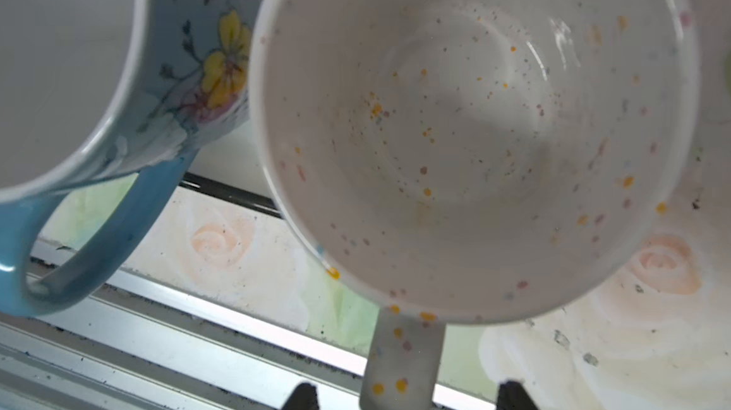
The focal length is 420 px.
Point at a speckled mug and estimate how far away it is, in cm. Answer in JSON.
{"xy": [476, 77], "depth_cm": 17.2}
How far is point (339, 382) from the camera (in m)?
0.203
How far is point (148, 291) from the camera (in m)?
0.207
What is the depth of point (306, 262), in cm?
19.7
